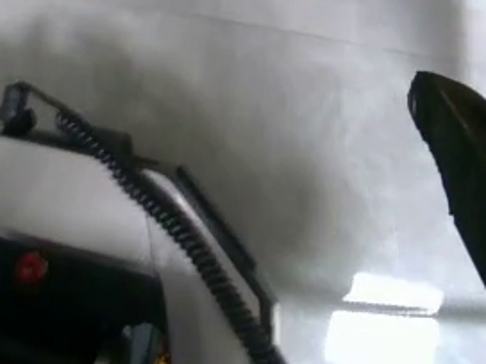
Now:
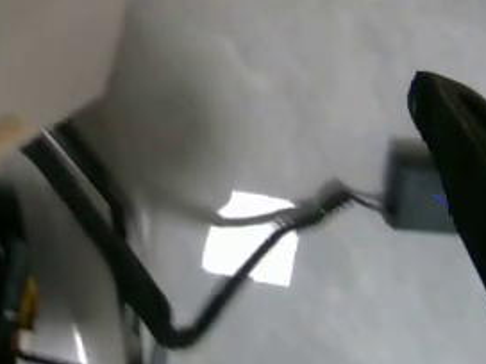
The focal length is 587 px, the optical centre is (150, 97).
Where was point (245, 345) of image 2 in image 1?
out of view
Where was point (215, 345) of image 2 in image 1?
out of view
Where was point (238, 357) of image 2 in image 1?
out of view
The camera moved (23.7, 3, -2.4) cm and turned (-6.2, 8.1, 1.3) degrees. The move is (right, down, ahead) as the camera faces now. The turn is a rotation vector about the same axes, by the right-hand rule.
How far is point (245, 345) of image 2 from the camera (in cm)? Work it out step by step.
In image 1: out of view, so can't triangulate
Depth ≈ 82.4 cm
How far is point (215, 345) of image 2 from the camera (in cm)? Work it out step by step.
In image 1: out of view, so can't triangulate
Depth ≈ 82.8 cm
